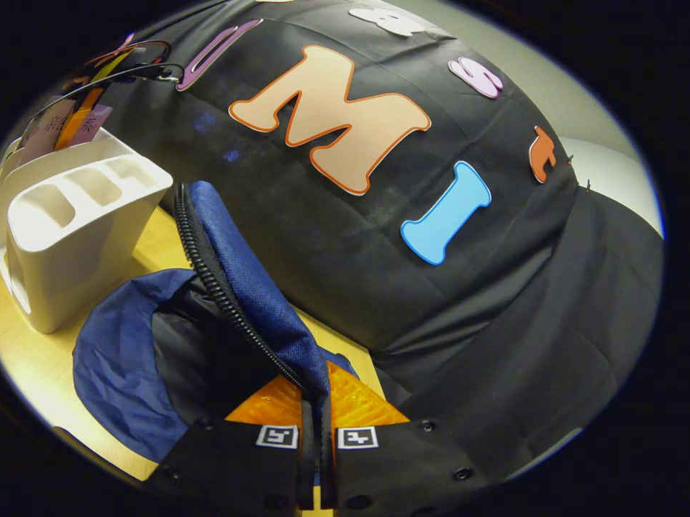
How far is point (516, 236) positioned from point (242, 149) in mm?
809

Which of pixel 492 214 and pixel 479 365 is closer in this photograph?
pixel 492 214

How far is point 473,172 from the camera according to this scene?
1.595 ft

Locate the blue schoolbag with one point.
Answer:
(126, 367)

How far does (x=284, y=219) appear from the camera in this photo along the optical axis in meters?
0.485

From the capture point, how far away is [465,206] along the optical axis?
1.695 ft

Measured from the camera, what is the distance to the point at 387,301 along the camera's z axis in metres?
0.589

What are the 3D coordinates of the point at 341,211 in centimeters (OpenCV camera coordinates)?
(-0.6, -11.4, 48.8)

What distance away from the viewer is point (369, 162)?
44.9 centimetres

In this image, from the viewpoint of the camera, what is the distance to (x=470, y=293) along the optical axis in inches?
24.33

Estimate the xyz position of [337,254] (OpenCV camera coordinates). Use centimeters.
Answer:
(-1.8, -0.9, 52.7)

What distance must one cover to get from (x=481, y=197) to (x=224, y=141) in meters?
0.644

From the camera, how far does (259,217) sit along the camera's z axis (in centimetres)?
47.8

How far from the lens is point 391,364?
2.250 ft

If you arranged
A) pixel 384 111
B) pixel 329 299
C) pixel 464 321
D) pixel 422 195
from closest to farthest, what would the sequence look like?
pixel 384 111
pixel 422 195
pixel 329 299
pixel 464 321

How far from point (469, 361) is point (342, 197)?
0.754m

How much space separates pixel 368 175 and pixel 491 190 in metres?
0.357

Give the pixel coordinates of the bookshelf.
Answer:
(68,237)

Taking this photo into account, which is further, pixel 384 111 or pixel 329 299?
pixel 329 299
